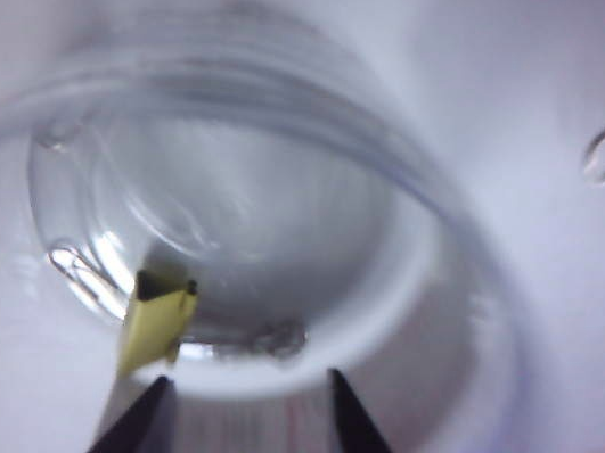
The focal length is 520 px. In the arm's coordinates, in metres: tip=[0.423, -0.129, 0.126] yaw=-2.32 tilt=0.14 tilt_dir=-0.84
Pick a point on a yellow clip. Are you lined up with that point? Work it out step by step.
Yellow clip: at (162, 307)
Spot straight below the gripper: (265, 267)
Error right in the picture ≈ -0.025 m
Error up in the picture ≈ -0.007 m
Picture right, in the arm's axes = (cos(yaw), sin(yaw)) = (cos(-2.32), sin(-2.32)) = (-0.681, -0.732)
Picture up, in the arm's axes = (-sin(yaw), cos(yaw)) = (0.732, -0.681)
Move = error right × picture right + error up × picture up = -0.025 × (-0.681, -0.732) + (-0.007) × (0.732, -0.681) = (0.012, 0.023) m
Goal = tip + move = (0.423, -0.129) + (0.012, 0.023) = (0.435, -0.106) m
Length of the move = √(0.012² + 0.023²) = 0.026 m
Lined up (within 0.02 m)? 0.026 ≥ 0.02, so no
